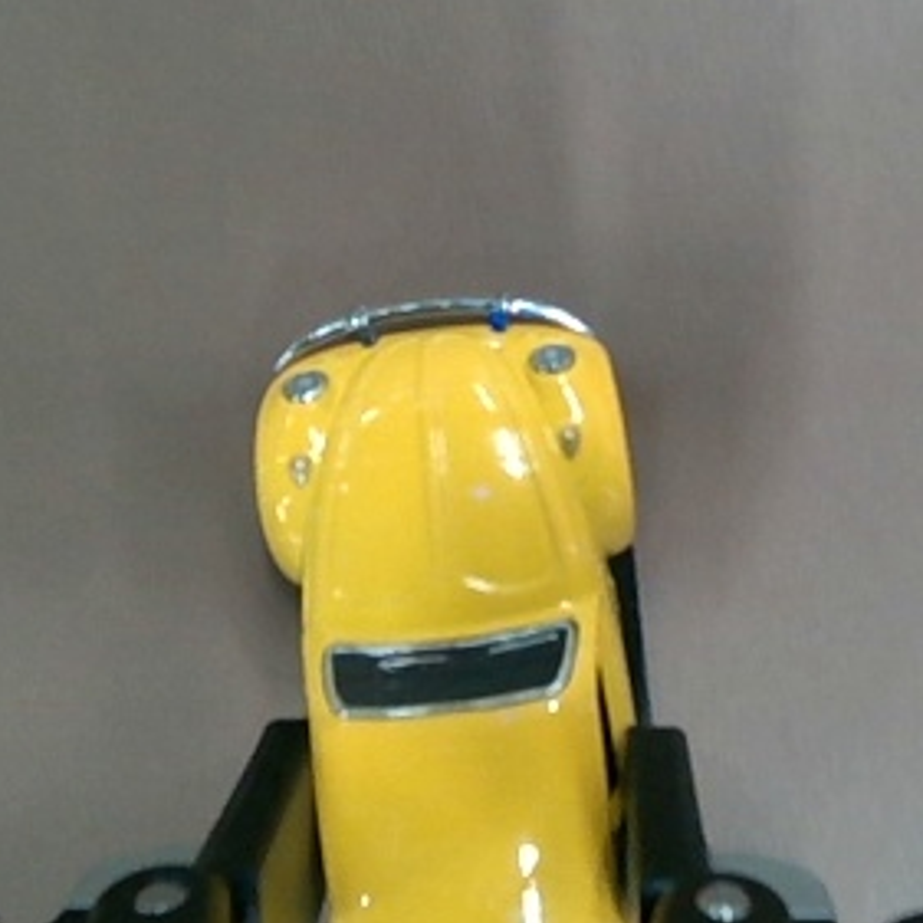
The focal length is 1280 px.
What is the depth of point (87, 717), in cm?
17.9
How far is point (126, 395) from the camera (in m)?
0.17
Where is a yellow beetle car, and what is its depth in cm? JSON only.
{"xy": [458, 694], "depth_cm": 14.2}
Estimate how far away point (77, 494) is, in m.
0.17
